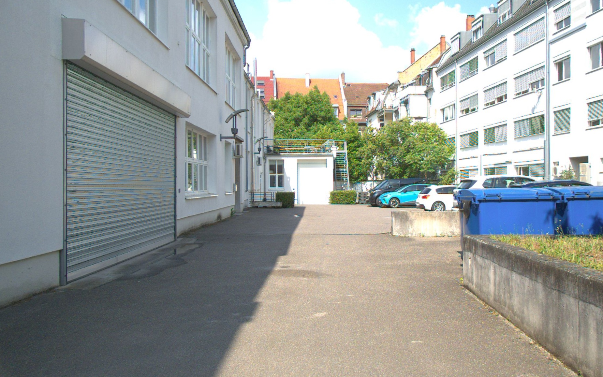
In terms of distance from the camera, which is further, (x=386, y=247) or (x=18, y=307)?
(x=386, y=247)

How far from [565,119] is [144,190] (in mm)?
28621

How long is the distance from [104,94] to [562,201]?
25.6 ft

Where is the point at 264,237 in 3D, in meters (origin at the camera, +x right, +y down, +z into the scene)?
(-1.03, 1.29, 14.58)

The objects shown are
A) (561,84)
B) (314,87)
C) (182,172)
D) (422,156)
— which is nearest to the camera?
(182,172)

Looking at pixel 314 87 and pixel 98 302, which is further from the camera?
pixel 314 87

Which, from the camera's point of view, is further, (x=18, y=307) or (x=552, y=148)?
(x=552, y=148)

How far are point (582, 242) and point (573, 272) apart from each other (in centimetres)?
191

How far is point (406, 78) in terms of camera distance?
6901 centimetres

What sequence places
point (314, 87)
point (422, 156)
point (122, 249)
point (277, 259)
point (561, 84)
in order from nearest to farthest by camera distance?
point (122, 249) → point (277, 259) → point (561, 84) → point (422, 156) → point (314, 87)

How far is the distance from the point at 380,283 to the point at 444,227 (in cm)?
756

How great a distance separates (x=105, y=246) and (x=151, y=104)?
3779 mm

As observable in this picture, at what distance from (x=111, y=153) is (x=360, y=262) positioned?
5.08 metres

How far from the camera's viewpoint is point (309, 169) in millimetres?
44729

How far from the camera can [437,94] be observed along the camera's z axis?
54654mm

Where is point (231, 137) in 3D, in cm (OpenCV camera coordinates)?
(-314, -220, 2376)

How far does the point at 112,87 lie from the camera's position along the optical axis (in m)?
9.73

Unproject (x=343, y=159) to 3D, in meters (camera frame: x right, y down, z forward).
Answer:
(4.13, -2.67, 51.26)

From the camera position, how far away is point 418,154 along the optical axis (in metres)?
47.9

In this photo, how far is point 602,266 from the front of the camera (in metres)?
4.51

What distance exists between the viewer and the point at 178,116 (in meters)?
14.2

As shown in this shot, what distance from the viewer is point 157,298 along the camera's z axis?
7.00 m

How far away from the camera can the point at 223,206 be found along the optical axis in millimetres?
21521
